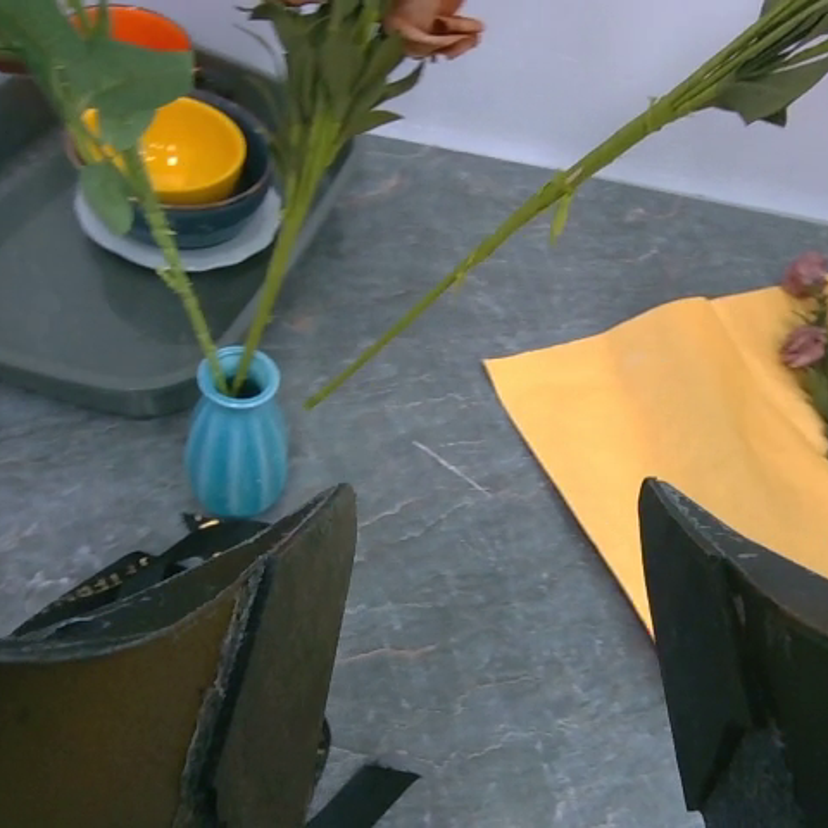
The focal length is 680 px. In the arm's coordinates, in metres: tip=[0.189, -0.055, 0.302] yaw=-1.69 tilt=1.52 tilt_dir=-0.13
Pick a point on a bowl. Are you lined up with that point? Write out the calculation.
Bowl: pixel (202, 225)
Going straight down, the gripper lands at: (343, 748)
Gap right in the image: about -0.155 m
Gap up in the image: about 0.327 m
Image right, in the arm's axes = (cos(yaw), sin(yaw)) = (cos(-1.69), sin(-1.69)) = (-0.119, -0.993)
Image up, in the arm's axes = (-sin(yaw), cos(yaw)) = (0.993, -0.119)
Move = gap right * image right + gap up * image up = -0.155 * (-0.119, -0.993) + 0.327 * (0.993, -0.119) = (0.343, 0.115) m
Target = tip + move = (0.189, -0.055) + (0.343, 0.115) = (0.532, 0.060) m
Distance to move = sqrt(0.343^2 + 0.115^2) = 0.362 m
Lined up (within 0.02 m)? 0.362 >= 0.02, so no
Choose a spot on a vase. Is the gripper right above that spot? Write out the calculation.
Vase: pixel (237, 452)
Going straight down, the gripper lands at: (343, 748)
Gap right in the image: about -0.085 m
Gap up in the image: about 0.128 m
Image right, in the arm's axes = (cos(yaw), sin(yaw)) = (cos(-1.69), sin(-1.69)) = (-0.119, -0.993)
Image up, in the arm's axes = (-sin(yaw), cos(yaw)) = (0.993, -0.119)
Move = gap right * image right + gap up * image up = -0.085 * (-0.119, -0.993) + 0.128 * (0.993, -0.119) = (0.137, 0.069) m
Target = tip + move = (0.189, -0.055) + (0.137, 0.069) = (0.326, 0.014) m
Distance to move = sqrt(0.137^2 + 0.069^2) = 0.153 m
Lined up (within 0.02 m)? 0.153 >= 0.02, so no
